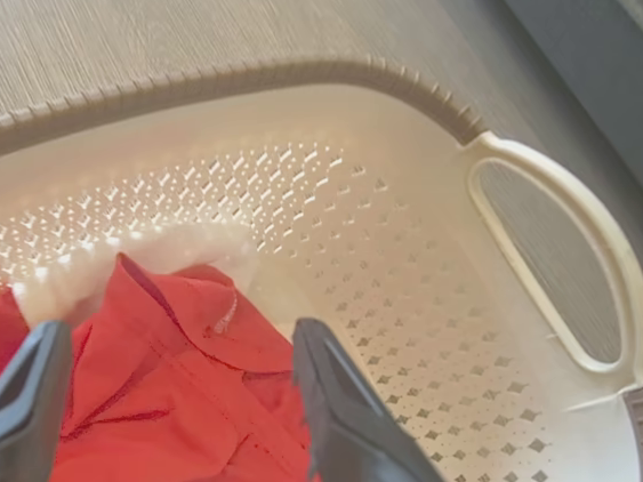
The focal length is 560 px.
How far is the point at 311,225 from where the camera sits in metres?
0.31

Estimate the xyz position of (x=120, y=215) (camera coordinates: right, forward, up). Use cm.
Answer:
(-9.2, 24.6, 1.2)

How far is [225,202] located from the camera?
28.3 cm

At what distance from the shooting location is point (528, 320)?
257mm

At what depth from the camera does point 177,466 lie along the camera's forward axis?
0.23 metres

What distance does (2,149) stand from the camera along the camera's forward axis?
174 mm

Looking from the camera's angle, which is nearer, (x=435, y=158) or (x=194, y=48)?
(x=435, y=158)

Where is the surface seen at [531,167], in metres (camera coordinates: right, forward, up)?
(0.078, 0.238, 0.028)

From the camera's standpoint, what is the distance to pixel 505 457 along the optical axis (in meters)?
0.27

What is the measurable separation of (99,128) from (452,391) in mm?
213

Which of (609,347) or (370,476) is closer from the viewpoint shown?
(370,476)

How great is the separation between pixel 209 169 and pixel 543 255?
0.966 feet

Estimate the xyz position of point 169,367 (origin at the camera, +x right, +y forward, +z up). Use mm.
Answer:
(-73, 259, -61)

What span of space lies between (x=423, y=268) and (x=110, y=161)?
0.16m

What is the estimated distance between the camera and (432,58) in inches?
19.84

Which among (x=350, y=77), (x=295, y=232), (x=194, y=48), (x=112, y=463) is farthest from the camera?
(x=194, y=48)

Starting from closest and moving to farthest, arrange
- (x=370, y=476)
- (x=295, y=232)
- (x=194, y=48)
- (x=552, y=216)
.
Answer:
1. (x=370, y=476)
2. (x=295, y=232)
3. (x=194, y=48)
4. (x=552, y=216)

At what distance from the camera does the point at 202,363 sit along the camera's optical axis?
0.28m

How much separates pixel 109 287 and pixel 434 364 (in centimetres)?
17.1

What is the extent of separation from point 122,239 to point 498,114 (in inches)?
14.11

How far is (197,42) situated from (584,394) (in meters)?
0.34

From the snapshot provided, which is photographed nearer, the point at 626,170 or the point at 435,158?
the point at 435,158

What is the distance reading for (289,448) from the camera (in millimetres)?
293
